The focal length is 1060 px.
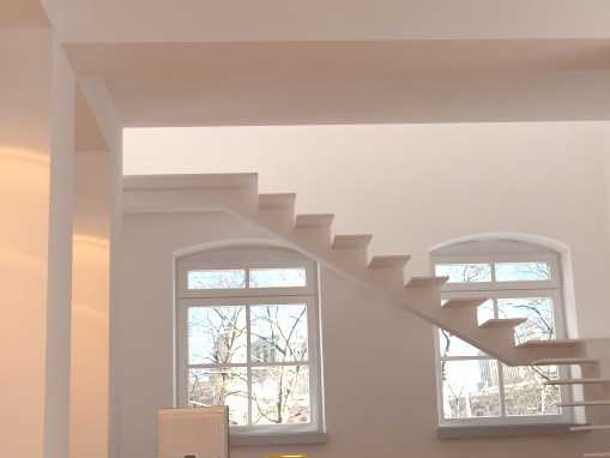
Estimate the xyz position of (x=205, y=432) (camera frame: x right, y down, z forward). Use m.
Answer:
(-0.68, 1.39, 7.30)

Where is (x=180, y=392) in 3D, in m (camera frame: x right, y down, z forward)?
(-1.11, 1.46, 9.54)

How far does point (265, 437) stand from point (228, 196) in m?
2.08

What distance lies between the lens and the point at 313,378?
9.62 metres

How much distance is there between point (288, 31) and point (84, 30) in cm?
109

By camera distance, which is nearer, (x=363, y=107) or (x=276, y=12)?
(x=276, y=12)

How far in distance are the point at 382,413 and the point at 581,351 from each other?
1.84m

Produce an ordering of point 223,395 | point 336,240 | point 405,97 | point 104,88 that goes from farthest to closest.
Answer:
point 223,395 > point 336,240 > point 405,97 > point 104,88

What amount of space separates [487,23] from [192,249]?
4530 millimetres

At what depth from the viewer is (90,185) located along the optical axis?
7.60 metres

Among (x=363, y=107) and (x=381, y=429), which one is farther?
(x=381, y=429)

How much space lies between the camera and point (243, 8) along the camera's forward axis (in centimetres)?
577

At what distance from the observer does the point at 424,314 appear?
8783mm

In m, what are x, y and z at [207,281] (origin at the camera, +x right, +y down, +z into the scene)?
(-1.05, 0.56, 11.55)

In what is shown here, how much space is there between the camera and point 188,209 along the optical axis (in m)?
9.02

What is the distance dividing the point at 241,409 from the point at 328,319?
2346 millimetres

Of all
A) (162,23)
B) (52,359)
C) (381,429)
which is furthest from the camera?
(381,429)

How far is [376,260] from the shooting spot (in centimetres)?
850

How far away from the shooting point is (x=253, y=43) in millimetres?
5761

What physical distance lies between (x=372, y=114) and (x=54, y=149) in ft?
11.1

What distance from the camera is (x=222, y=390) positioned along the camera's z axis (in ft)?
37.1

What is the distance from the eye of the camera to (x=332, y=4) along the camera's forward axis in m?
5.80

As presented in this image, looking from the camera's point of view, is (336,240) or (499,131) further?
(499,131)
